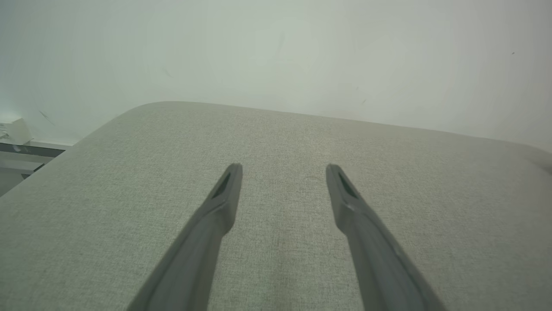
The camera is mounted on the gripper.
Operator: how far away is the spot at (400, 163) from the camera in this shot
Answer in a sentence.
Robot: In camera coordinates, the spot at (400, 163) has a depth of 31.5 centimetres.
Operator: Is it the pale ledge at (51, 145) or the spot at (476, 62) that's closer to the camera? Answer in a sentence.
Robot: Checking the pale ledge at (51, 145) against the spot at (476, 62), the one with less depth is the spot at (476, 62).
Operator: nearer the camera? the spot at (48, 120) or the spot at (332, 281)
Answer in a sentence.
Robot: Looking at the spot at (48, 120) and the spot at (332, 281), what sits nearer the lens is the spot at (332, 281).
Operator: Can you tell how far the spot at (365, 213) is from the camera? Tell me briefly.
Robot: The depth of the spot at (365, 213) is 7.5 centimetres.
Operator: From the camera, how far is the spot at (435, 107)? Answer in a sentence.
Robot: The camera is separated from the spot at (435, 107) by 63.2 centimetres.
Operator: What's the camera's distance to the spot at (244, 58)? Tell me briefly.
Robot: The scene depth at the spot at (244, 58) is 56.9 centimetres.
Operator: I want to know how far the spot at (435, 107) is from the pale ledge at (51, 145). Answer in a sentence.
Robot: distance from the spot at (435, 107) to the pale ledge at (51, 145) is roughly 130.1 centimetres
